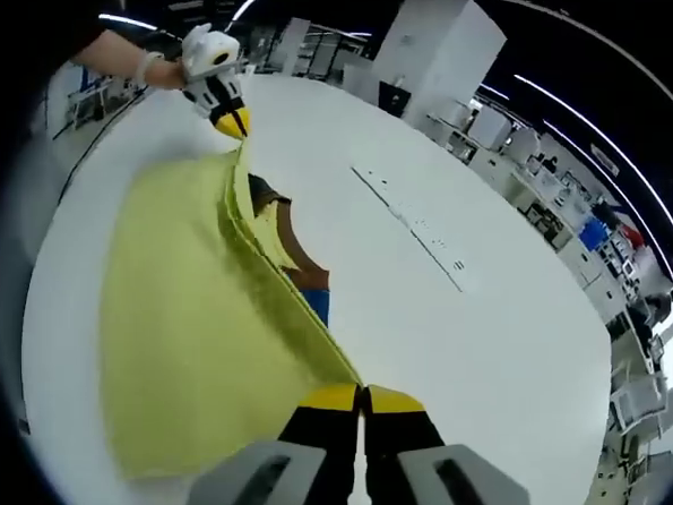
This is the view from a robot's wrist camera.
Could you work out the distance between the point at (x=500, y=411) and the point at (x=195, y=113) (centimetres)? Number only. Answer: 85
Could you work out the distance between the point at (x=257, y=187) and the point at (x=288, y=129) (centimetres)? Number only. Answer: 29
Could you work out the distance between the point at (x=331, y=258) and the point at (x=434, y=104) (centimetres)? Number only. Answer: 300
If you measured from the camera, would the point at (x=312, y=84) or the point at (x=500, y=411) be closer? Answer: point at (x=500, y=411)
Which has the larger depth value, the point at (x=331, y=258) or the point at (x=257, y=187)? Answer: point at (x=257, y=187)
